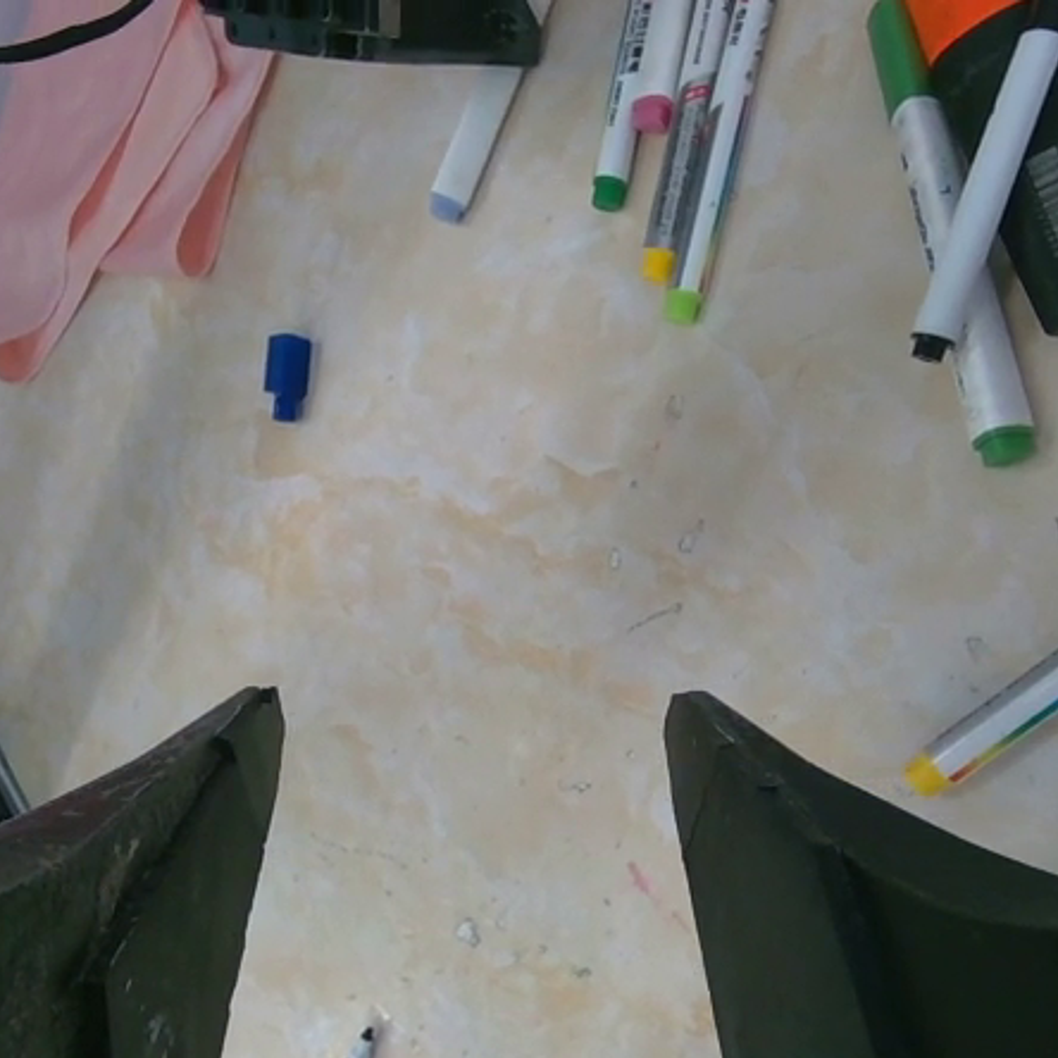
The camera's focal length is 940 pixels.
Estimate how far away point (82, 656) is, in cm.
45.9
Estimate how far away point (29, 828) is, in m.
0.090
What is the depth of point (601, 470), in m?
0.284
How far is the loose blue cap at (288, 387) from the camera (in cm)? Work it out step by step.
Physical size ≈ 3.4 cm
Edges: (288, 334), (288, 422)
Apparent size = 422 − 334 = 88 px
Depth = focal length × physical size ÷ apparent size = 940 × 3.4 ÷ 88 = 36.3 cm
